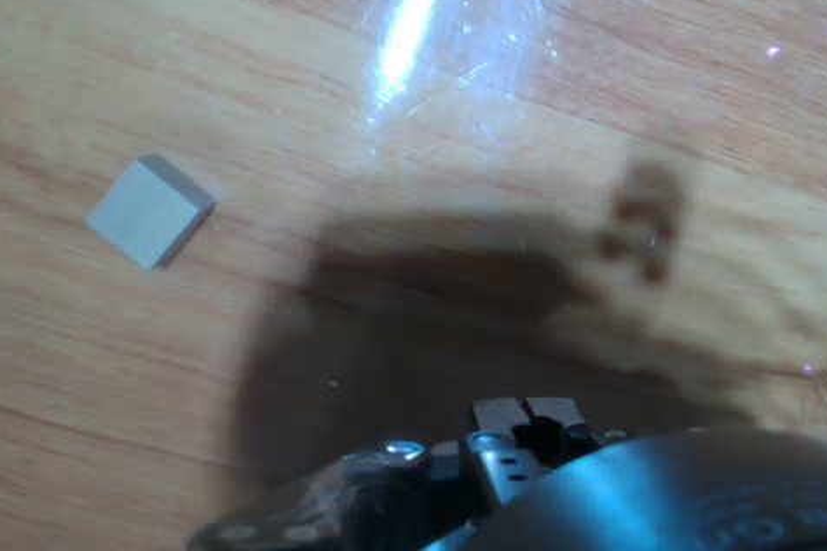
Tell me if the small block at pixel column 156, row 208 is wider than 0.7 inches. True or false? true
